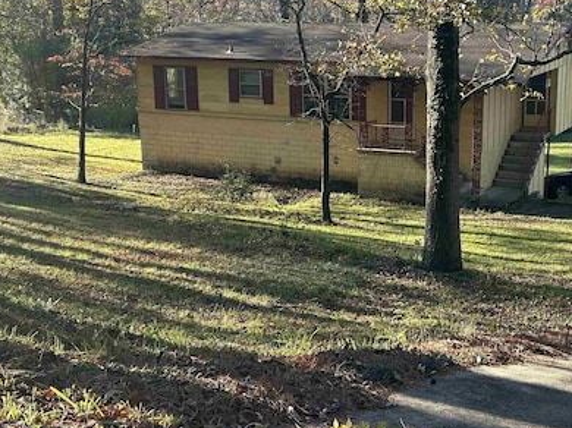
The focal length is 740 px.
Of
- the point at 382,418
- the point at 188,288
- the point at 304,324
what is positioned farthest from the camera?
the point at 188,288

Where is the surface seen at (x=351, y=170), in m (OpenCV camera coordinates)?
(2.00, -1.33, 22.45)

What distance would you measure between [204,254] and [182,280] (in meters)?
2.06

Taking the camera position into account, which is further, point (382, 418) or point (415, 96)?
point (415, 96)

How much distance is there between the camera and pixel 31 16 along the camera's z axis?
2383 cm

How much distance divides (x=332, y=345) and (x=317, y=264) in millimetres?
5435

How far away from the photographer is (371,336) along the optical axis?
25.5 feet

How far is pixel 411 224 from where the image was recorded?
17.5 m

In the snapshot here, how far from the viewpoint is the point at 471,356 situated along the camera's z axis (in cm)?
668

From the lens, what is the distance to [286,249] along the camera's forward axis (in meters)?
13.5

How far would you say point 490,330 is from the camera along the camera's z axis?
8342 mm

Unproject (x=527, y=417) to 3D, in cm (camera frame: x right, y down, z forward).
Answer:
(160, 135, 483)

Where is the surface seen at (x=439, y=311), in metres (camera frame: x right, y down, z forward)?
(2.02, 1.28, 9.63)

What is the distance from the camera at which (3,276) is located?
382 inches

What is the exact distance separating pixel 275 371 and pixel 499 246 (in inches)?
406

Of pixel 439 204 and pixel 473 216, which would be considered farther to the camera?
pixel 473 216

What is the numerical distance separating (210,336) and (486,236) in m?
9.96

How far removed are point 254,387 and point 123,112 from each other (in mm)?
35565

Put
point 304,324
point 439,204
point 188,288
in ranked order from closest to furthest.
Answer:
point 304,324, point 188,288, point 439,204

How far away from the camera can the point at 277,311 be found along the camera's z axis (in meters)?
9.03

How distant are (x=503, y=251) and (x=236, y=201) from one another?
8.22 meters

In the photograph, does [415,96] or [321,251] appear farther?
[415,96]

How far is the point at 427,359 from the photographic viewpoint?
615cm
